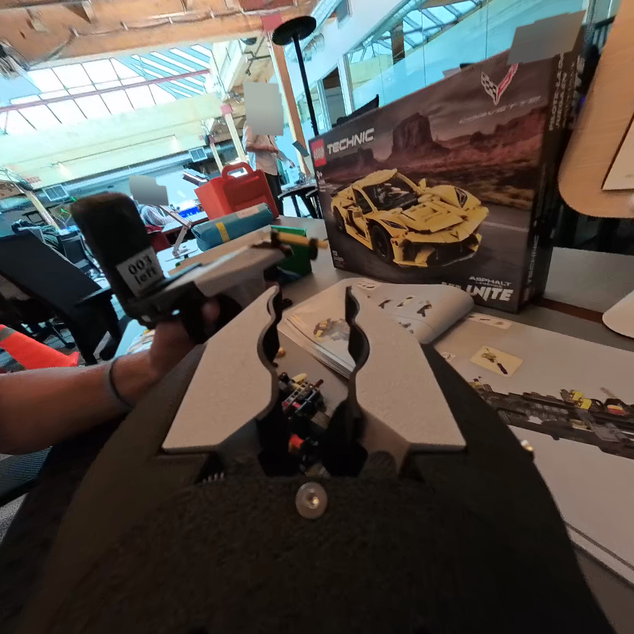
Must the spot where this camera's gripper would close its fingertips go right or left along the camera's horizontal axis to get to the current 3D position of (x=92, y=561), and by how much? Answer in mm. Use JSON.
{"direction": "left", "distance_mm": 37}

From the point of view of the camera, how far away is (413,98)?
316mm

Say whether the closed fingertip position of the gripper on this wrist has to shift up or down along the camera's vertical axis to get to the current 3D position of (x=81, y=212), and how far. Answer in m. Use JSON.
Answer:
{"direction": "up", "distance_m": 0.064}

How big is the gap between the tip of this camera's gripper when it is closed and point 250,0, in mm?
5991

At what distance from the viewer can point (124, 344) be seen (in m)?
0.583

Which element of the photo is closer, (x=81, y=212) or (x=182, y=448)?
(x=182, y=448)

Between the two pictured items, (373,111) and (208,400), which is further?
(373,111)

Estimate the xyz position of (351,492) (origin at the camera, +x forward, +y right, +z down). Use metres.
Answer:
(0.051, 0.006, 0.033)

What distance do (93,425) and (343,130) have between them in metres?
0.539

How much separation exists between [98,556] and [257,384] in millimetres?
44

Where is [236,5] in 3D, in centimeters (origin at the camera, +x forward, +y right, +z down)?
(388.9, -117.1, -455.0)

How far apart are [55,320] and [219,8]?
4.775 metres

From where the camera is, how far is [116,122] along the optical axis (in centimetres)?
492.0

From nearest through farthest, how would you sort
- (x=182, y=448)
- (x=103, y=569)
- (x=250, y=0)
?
(x=103, y=569) < (x=182, y=448) < (x=250, y=0)

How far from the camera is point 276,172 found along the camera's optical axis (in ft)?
10.752

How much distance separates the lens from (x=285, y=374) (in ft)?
1.024

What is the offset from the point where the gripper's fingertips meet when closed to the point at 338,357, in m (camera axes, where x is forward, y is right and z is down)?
(0.174, 0.027, 0.064)

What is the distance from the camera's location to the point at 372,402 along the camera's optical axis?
73 millimetres

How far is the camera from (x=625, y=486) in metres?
0.167

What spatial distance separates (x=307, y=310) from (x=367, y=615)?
451 millimetres

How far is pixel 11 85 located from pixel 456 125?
5340 mm

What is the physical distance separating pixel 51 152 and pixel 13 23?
1967 millimetres

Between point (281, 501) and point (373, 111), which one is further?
point (373, 111)

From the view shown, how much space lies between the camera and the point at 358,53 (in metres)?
4.685

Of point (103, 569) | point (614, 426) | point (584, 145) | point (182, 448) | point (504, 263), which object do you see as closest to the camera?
point (103, 569)

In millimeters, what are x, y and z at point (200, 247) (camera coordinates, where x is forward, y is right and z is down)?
(1254, -547, -329)

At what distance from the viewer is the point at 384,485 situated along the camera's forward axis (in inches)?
2.03
